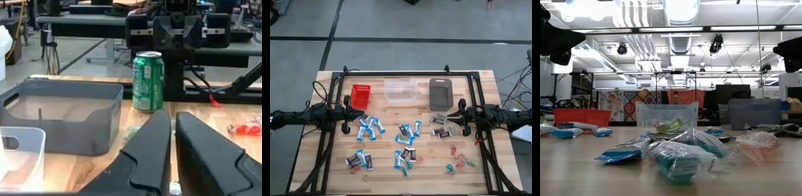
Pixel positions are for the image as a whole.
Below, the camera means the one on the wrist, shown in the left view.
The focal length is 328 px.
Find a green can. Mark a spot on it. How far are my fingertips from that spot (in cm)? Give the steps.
Where the fingertips would meet: pixel (174, 125), depth ≈ 11.0 cm
Green can: pixel (148, 80), depth ≈ 66.6 cm
Forward = object depth - fingertip depth = 66.6 - 11.0 = 55.6 cm
Right of the fingertips ≈ -0.1 cm
Down from the fingertips ≈ 0.6 cm
Straight-line distance = sqrt(forward^2 + right^2 + down^2) = sqrt(55.6^2 + (-0.1)^2 + 0.6^2) = 55.6 cm
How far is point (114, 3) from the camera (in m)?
1.417
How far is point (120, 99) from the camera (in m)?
0.572
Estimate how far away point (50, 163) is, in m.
0.487
